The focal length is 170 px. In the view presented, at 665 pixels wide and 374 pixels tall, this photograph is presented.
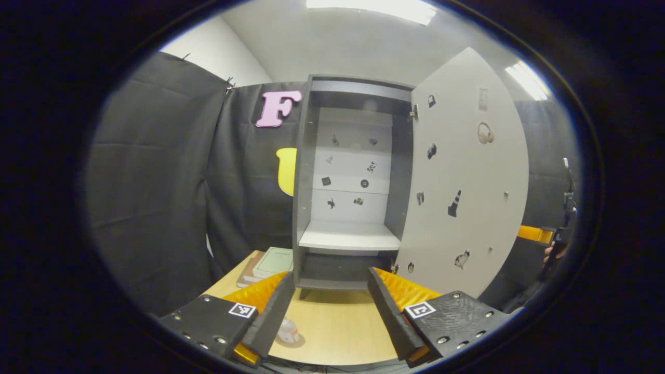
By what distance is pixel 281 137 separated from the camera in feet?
3.115

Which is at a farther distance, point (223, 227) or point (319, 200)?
point (223, 227)

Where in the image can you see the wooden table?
(337,328)

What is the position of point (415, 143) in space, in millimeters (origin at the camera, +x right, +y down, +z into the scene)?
(270, -169, 463)

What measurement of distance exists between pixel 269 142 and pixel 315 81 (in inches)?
23.10

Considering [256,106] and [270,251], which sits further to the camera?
[256,106]

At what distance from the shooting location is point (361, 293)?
2.092ft

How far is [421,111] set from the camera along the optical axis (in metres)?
0.401

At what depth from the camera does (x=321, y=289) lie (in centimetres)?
52.1

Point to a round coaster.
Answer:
(291, 341)

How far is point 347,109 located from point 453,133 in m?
0.603

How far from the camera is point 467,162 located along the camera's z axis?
23.3 centimetres

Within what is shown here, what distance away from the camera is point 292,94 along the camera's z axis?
36.98 inches

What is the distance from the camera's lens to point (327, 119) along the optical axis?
0.754 meters

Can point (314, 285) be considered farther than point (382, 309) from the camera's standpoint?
Yes

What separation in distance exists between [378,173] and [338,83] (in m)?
0.490

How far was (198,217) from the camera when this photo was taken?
778 millimetres

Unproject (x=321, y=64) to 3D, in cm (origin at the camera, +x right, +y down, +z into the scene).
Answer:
(-14.3, -211.3, 179.5)

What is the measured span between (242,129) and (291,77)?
2043 millimetres

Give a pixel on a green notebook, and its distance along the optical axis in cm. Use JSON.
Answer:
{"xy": [274, 261], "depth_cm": 70.4}

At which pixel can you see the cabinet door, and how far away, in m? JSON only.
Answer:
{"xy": [462, 176], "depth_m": 0.250}
